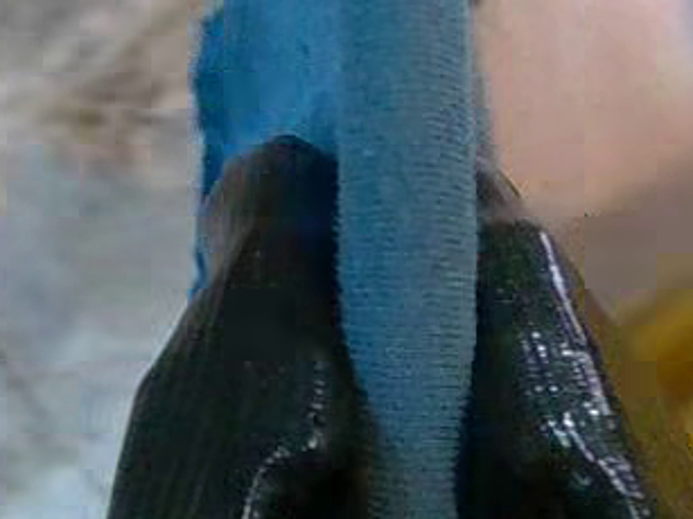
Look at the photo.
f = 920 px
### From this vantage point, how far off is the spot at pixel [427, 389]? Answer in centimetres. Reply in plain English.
Measured from the camera, the spot at pixel [427, 389] is 6.3 centimetres away.

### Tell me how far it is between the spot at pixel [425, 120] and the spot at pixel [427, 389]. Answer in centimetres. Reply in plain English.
The distance separating the spot at pixel [425, 120] and the spot at pixel [427, 389] is roughly 1.8 centimetres.

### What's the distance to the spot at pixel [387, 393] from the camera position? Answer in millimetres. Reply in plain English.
Seen from the camera, the spot at pixel [387, 393] lies at a depth of 63 millimetres.

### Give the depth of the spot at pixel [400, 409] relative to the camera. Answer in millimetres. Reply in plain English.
The distance between the lens and the spot at pixel [400, 409] is 63 millimetres.

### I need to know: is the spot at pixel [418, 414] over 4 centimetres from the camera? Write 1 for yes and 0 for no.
1

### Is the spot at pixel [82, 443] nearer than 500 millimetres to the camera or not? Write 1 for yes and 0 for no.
0

